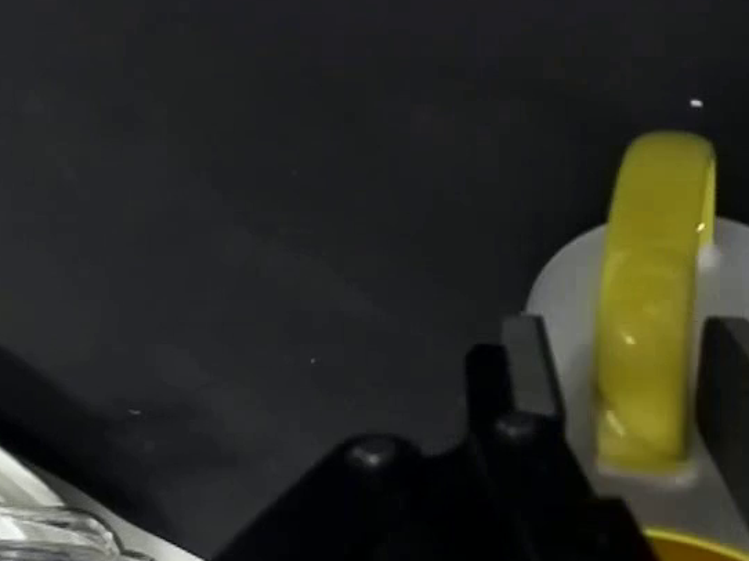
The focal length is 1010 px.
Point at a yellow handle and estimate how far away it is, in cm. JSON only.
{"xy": [636, 268], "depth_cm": 16.9}
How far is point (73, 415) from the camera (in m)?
0.362
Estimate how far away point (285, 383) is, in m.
0.320
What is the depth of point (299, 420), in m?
0.329
